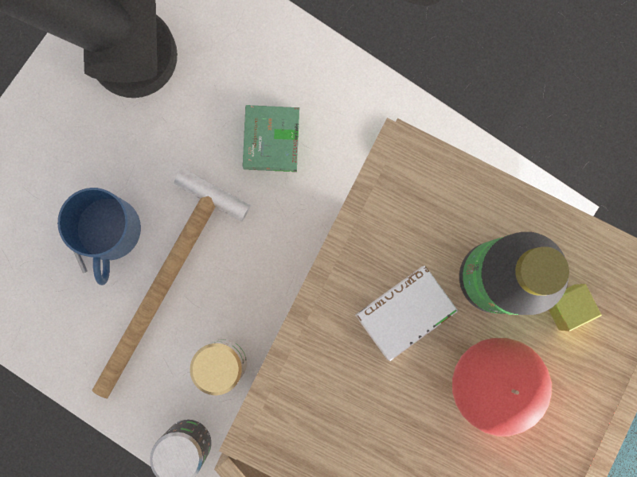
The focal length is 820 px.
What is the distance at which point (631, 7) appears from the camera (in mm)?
2166

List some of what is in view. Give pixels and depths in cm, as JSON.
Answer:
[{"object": "can", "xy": [218, 366], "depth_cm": 103.5}, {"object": "hammer", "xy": [169, 270], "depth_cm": 113.9}, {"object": "mug", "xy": [99, 227], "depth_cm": 116.2}]

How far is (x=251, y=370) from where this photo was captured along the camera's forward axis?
115.7cm

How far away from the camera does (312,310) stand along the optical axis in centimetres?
62.1

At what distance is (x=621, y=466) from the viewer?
3.330 ft

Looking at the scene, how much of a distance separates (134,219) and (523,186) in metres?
0.644

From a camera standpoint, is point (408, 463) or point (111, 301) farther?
point (111, 301)

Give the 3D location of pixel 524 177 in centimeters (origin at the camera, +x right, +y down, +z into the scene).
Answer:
(30.1, -8.9, 119.1)

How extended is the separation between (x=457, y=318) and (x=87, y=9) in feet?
2.005

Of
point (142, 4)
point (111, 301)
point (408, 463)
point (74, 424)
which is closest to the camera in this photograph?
point (408, 463)

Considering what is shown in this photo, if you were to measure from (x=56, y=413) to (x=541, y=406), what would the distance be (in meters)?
1.709

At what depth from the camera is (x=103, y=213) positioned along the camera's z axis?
1.163 meters

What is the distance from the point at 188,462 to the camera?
3.361 feet

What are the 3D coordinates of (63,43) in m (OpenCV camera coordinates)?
(-0.371, -0.284, 1.185)

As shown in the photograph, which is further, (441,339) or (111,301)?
(111,301)

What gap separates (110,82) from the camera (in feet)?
3.765

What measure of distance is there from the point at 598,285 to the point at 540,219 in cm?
6.8

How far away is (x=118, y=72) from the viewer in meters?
1.087
